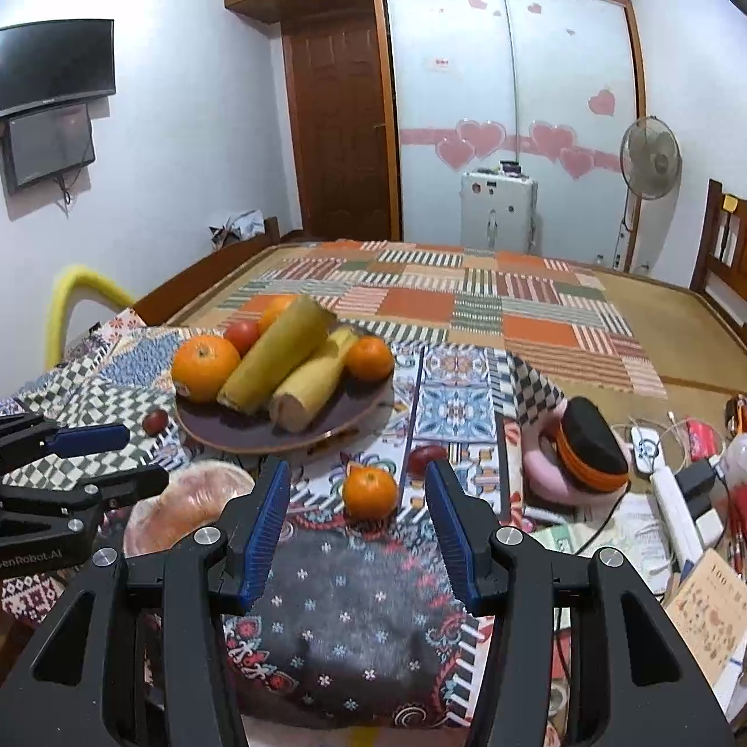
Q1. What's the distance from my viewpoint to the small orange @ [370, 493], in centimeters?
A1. 19.9 centimeters, roughly.

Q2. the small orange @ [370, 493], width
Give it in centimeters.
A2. Looks like 3.3 centimeters.

